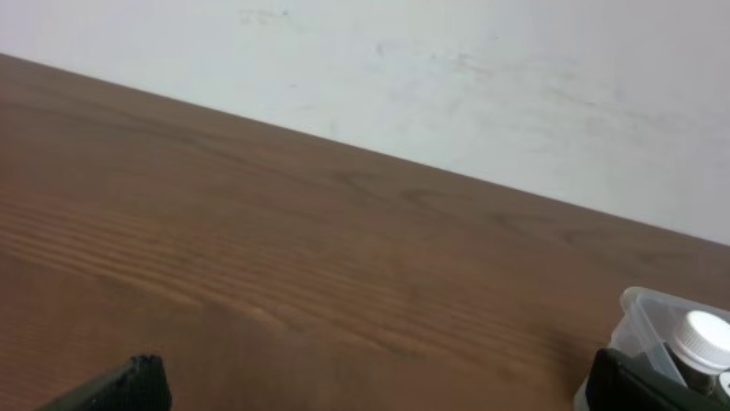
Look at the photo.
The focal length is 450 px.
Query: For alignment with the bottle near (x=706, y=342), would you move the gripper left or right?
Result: Right
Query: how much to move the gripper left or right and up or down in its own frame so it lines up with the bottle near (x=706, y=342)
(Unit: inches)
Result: 7.3 in to the right / 3.7 in down
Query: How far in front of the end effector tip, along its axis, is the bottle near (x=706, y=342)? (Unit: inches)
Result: 4.5 in
